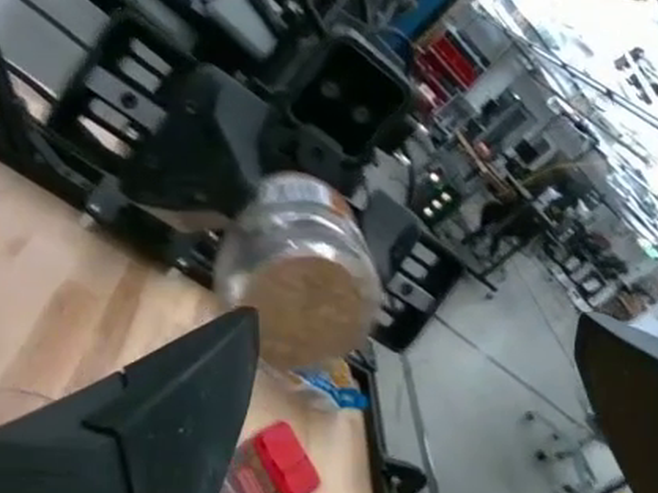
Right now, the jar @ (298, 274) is 3.1 centimetres from the gripper tips.
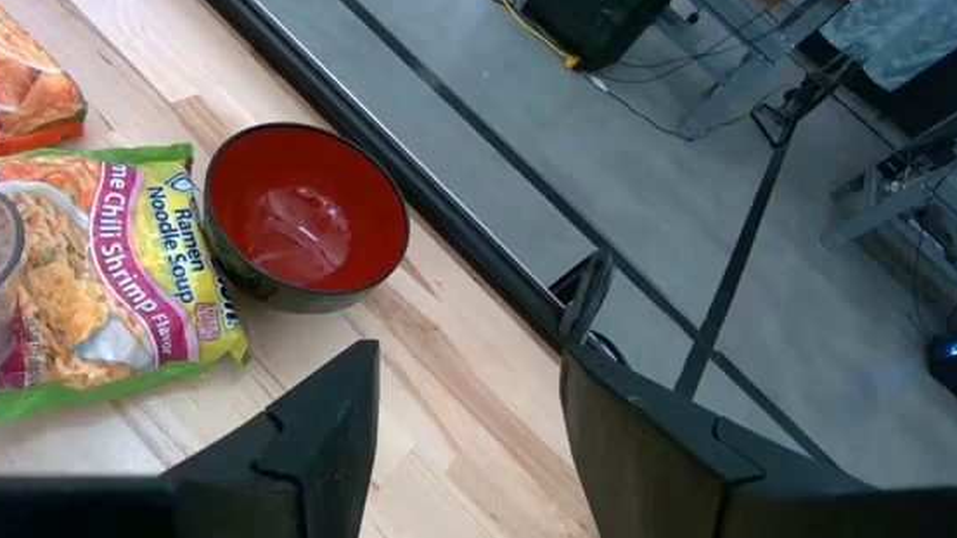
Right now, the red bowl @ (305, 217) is 24.6 centimetres from the gripper tips.
